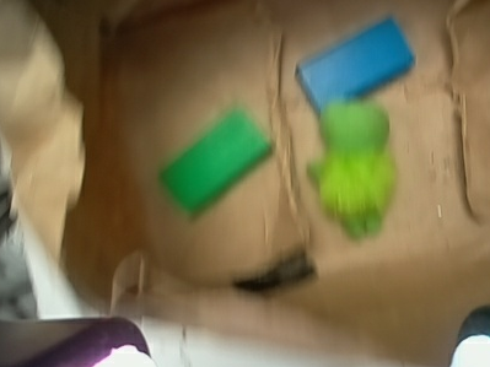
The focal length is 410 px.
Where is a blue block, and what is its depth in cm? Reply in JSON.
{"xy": [356, 61], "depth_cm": 23.4}
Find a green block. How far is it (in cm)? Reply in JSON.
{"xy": [215, 160], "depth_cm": 23.6}
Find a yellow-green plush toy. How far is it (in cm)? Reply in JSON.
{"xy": [354, 167], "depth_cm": 22.2}
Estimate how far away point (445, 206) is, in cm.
26.0
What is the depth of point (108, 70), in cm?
22.7
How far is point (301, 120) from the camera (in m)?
0.251
